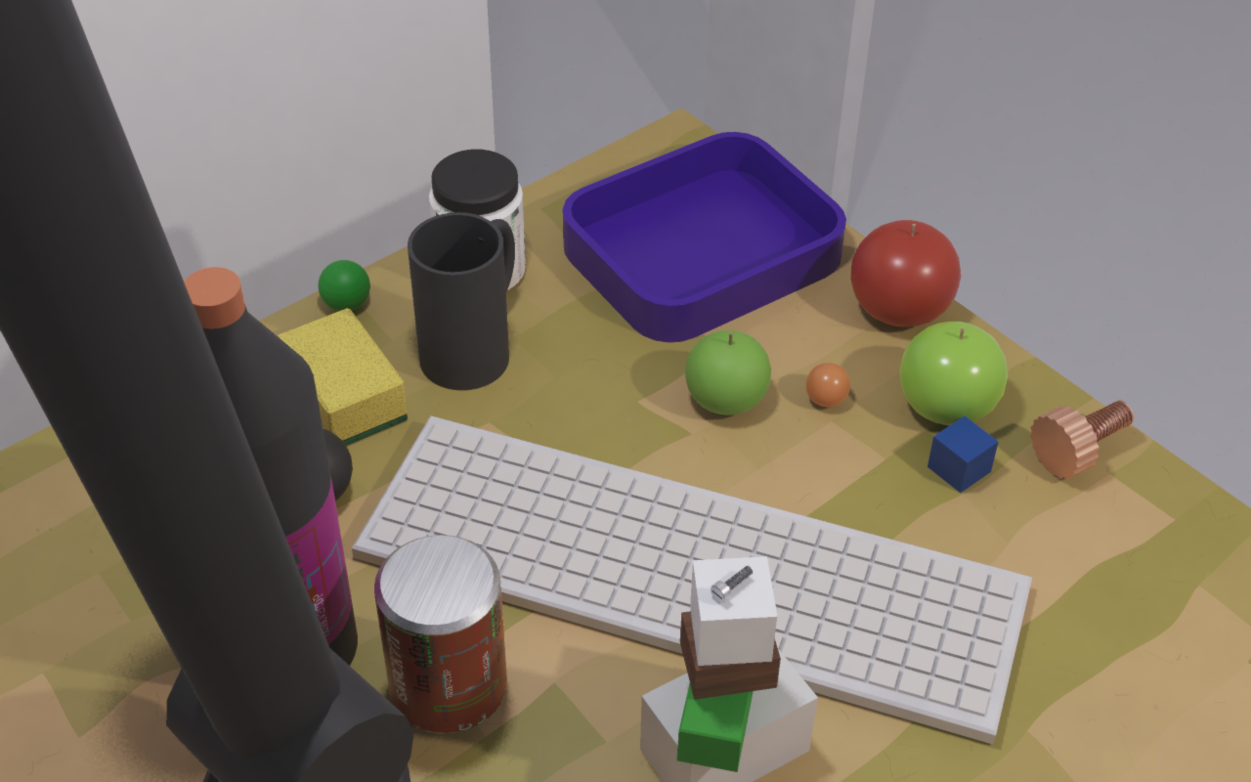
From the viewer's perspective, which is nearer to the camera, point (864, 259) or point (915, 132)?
point (864, 259)

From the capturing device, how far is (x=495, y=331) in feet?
4.064

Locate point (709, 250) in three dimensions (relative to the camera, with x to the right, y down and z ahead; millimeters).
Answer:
(67, -113, 1373)

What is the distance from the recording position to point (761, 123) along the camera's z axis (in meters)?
2.721

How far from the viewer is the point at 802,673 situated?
3.525 ft

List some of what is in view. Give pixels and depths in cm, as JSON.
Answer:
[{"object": "sponge", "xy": [350, 376], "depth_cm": 121.5}, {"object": "can", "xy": [442, 632], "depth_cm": 98.0}]

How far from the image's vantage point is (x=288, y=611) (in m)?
0.826

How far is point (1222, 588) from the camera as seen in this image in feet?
3.750

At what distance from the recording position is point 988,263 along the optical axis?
107.18 inches

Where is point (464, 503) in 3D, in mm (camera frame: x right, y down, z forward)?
(-110, 77, 1165)

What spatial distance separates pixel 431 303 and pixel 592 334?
151mm

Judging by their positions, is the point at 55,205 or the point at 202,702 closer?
the point at 55,205

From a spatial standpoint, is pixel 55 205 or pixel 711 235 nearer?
pixel 55 205

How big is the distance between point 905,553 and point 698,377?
19.5 centimetres

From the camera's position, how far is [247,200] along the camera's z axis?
1656mm

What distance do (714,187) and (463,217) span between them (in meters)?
0.281

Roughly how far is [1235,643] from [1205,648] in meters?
0.021

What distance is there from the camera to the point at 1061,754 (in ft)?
3.451
